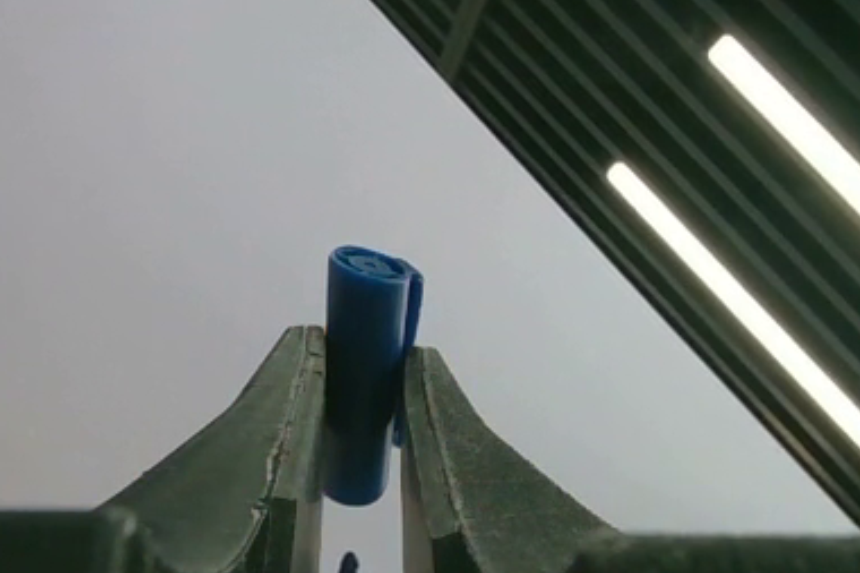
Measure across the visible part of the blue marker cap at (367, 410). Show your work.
Actual size ≈ 3.8 cm
Opposite edges: (362, 502), (377, 251)
Size in pixels = √((377 − 362)² + (502 − 251)²) = 251 px
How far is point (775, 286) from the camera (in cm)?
245.8
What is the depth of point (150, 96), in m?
0.893
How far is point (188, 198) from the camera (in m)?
0.870
